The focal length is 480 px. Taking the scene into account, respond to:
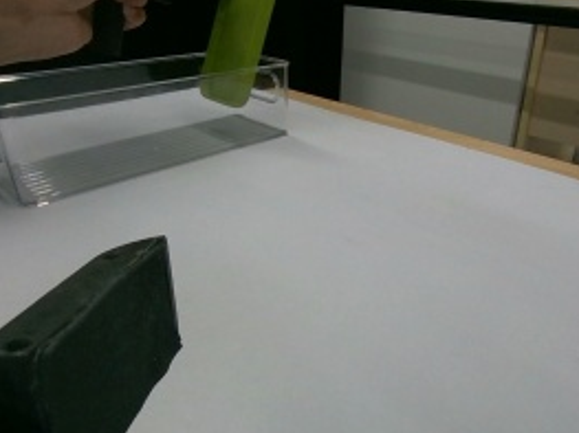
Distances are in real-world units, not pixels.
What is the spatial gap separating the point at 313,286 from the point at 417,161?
21.6 centimetres

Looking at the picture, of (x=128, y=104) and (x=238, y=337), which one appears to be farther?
(x=128, y=104)

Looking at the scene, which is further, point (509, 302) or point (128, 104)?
point (128, 104)

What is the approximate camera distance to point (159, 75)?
490 mm

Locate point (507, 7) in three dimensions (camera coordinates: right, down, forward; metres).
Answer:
(0.513, -0.494, 1.070)

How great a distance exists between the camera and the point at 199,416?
0.640ft

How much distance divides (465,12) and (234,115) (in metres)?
0.94

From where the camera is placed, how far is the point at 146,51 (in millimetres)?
1189

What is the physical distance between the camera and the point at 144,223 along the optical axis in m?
0.34

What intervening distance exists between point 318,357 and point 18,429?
169 millimetres

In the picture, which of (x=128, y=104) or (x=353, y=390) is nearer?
(x=353, y=390)

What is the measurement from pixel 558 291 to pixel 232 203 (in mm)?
232

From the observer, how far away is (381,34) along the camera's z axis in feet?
5.61

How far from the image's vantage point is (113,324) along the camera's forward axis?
0.08 metres

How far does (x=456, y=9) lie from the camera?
1160 mm

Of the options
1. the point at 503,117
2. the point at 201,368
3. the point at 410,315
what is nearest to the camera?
the point at 201,368

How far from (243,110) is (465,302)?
0.965 ft

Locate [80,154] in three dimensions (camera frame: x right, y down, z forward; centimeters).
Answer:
(-15.3, -4.6, 37.9)

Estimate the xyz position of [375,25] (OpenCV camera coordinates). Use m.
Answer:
(0.316, -0.697, 1.721)

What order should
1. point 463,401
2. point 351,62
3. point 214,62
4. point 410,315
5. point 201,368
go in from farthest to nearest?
point 351,62, point 214,62, point 410,315, point 201,368, point 463,401

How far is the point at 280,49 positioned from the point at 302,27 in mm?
119

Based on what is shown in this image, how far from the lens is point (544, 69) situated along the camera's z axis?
1.36 m

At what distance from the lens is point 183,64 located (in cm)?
50.6
